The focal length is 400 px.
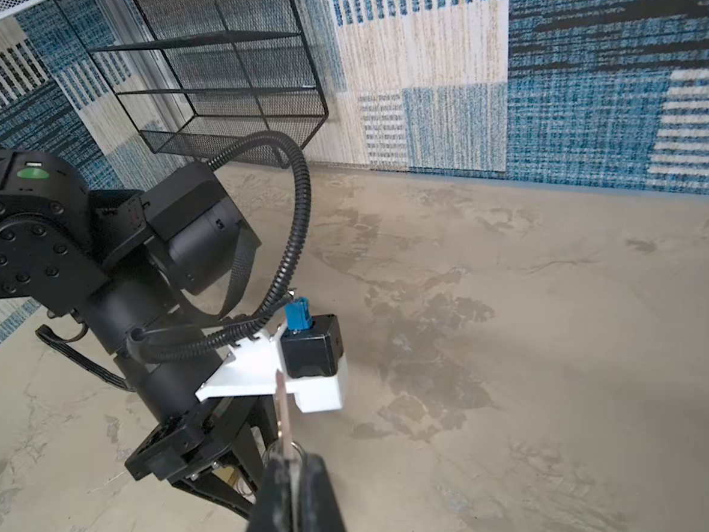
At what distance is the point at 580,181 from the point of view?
53.0 cm

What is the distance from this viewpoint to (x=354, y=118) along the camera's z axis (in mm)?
613

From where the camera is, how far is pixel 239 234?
0.835ft

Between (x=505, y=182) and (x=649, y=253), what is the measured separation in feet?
0.56

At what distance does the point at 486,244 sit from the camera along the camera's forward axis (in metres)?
0.47

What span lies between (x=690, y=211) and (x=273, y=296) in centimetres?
42.2

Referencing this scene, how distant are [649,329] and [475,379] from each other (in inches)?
5.51

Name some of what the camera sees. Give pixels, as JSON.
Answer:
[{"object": "key", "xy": [281, 405]}]

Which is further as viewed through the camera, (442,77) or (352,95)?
(352,95)

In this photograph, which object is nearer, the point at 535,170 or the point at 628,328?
the point at 628,328

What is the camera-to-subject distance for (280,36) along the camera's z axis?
51.0 cm

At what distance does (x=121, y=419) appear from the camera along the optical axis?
0.41 m

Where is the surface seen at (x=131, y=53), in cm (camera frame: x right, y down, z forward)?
(-42.3, -37.6, 70.0)

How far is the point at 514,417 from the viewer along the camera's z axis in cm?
34.1

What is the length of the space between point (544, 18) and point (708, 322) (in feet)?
0.97

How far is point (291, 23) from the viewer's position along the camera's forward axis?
1.806 ft

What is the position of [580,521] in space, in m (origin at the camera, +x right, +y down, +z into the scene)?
(0.141, 0.153, 0.290)
